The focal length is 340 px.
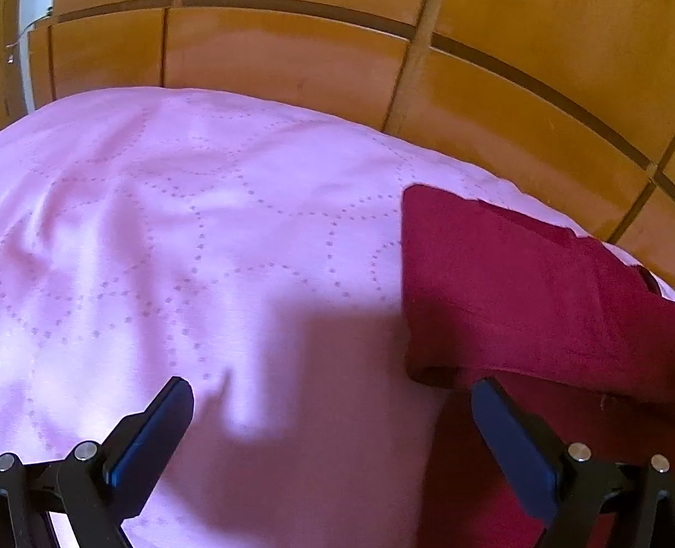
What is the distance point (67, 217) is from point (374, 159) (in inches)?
10.27

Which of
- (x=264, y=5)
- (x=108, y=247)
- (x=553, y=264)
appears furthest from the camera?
(x=264, y=5)

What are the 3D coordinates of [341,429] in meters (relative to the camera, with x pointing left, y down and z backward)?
(-0.002, 0.066, -0.133)

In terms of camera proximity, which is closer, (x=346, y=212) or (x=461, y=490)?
(x=461, y=490)

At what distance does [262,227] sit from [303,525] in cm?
17.0

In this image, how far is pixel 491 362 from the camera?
0.493 ft

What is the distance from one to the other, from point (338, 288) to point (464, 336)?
7.4cm

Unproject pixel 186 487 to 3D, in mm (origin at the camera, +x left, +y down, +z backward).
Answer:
(56, 80, -98)

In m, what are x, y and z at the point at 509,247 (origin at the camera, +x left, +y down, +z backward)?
(-0.119, -0.019, -0.213)

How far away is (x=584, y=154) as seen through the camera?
0.344 meters

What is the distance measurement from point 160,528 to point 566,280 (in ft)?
0.904

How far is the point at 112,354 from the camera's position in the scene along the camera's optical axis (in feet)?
0.409

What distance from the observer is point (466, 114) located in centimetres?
37.3

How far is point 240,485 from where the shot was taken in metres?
0.106

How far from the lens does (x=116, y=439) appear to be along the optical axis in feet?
0.217

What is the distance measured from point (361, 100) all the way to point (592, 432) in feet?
1.402

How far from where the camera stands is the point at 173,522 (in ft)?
0.285

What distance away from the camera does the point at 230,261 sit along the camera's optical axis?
0.183 meters

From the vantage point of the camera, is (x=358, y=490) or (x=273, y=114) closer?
(x=358, y=490)

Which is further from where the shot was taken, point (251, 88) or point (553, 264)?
point (251, 88)

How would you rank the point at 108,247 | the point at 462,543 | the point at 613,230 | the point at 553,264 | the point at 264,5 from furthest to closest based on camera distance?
1. the point at 613,230
2. the point at 264,5
3. the point at 553,264
4. the point at 108,247
5. the point at 462,543

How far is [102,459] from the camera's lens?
2.30 inches

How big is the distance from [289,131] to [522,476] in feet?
1.066
